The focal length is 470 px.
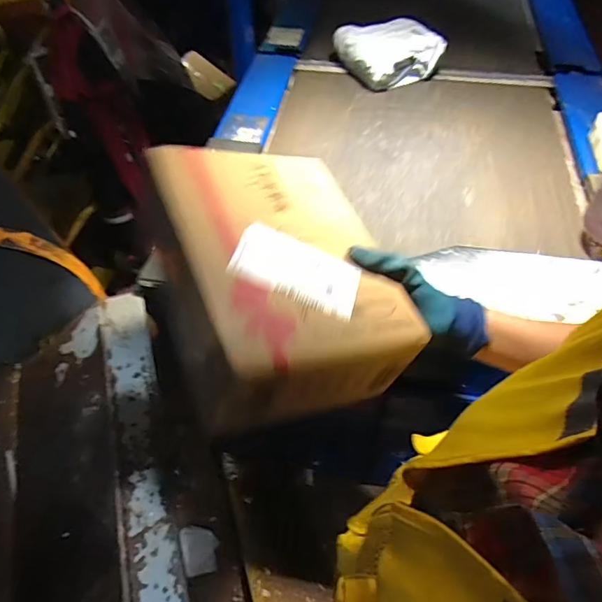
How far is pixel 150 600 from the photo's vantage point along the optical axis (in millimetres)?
503

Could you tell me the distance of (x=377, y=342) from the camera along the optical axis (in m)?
0.456

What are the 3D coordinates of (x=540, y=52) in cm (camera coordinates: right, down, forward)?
(70.6, -73.1, 137.0)

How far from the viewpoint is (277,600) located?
1.188 m

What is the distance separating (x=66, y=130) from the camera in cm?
124.5

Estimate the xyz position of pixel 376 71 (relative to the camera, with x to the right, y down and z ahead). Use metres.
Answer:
(0.175, -0.534, 1.078)

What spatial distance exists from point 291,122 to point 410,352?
702 millimetres

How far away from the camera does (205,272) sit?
16.61 inches

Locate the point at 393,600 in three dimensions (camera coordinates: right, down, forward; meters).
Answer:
(0.056, 0.183, 0.290)

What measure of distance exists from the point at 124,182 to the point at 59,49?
1.286 feet

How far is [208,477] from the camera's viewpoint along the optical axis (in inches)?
54.37

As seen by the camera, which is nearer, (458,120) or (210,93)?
(458,120)

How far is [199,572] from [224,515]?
192 mm

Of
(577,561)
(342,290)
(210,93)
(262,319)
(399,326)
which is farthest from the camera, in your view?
(210,93)

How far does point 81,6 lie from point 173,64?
0.356 meters

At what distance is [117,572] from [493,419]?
1.513ft

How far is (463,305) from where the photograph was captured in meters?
0.514

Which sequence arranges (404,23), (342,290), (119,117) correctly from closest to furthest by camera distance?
(342,290)
(404,23)
(119,117)

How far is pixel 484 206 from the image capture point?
0.915 m

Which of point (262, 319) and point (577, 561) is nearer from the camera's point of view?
point (577, 561)

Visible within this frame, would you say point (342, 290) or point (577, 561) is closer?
point (577, 561)

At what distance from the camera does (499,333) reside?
1.630 feet

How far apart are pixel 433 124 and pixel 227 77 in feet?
4.495
